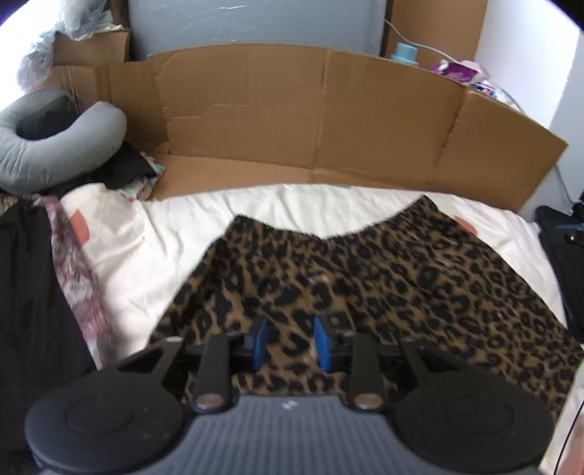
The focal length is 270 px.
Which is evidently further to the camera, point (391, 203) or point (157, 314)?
point (391, 203)

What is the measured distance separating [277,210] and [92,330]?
0.860ft

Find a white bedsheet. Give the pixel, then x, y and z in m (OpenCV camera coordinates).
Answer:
(204,219), at (-0.112, -0.044, 0.338)

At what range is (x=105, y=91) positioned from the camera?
0.317 meters

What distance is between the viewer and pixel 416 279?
11.12 inches

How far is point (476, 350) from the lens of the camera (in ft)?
0.757

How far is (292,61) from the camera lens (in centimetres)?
29.4

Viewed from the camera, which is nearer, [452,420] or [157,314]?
[452,420]

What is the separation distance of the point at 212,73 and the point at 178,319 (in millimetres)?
330

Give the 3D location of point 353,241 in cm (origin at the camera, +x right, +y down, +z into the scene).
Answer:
(7.0, -1.3, 30.8)

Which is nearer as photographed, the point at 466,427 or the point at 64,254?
the point at 466,427

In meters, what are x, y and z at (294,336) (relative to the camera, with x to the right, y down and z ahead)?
(0.002, 0.075, 0.239)

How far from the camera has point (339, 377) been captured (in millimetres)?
221

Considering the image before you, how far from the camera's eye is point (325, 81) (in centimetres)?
31.0

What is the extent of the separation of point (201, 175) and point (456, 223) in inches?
15.99

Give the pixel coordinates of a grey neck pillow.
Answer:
(54,145)

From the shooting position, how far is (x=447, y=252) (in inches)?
12.26

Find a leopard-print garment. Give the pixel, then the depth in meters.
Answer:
[383,277], 0.284 meters

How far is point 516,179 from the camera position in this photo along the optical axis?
34.5 centimetres

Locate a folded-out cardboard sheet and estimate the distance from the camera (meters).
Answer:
(328, 117), 0.353 meters

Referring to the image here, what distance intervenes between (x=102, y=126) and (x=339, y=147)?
14.82 inches
